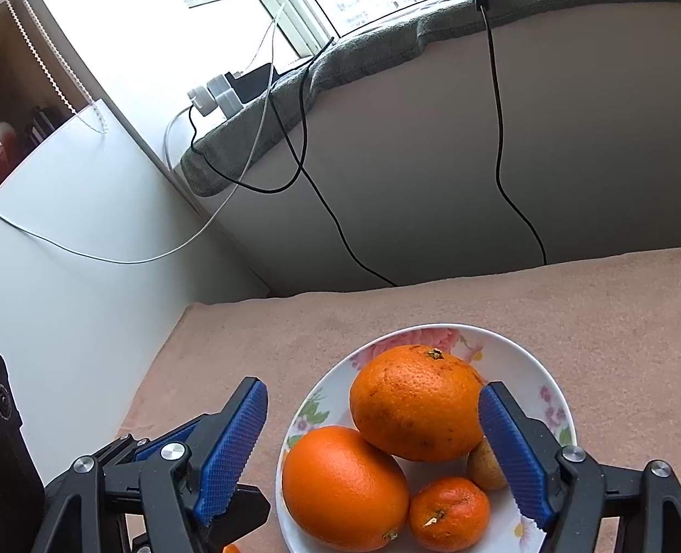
(1) Estimate how far from the lens pixel (625,396) is. Use mm. Tell me briefly.
Solution: Its depth is about 130 mm.
(2) Compute the depth of pixel (236,269) in camera coordinates. Use mm. Tell me briefly.
Solution: It's roughly 633 mm from the lens.
(3) What's the camera depth reading for pixel (513,190)? Use mm. Tell me briefly.
Solution: It's 321 mm away.
(4) Which is at a greater distance from the camera, pixel (443,117) or pixel (96,191)? Tell me briefly.
Solution: Pixel (96,191) sits farther back.
(5) What's the depth to pixel (608,176)? Use mm. Tell me briefly.
Solution: I'd estimate 257 mm.
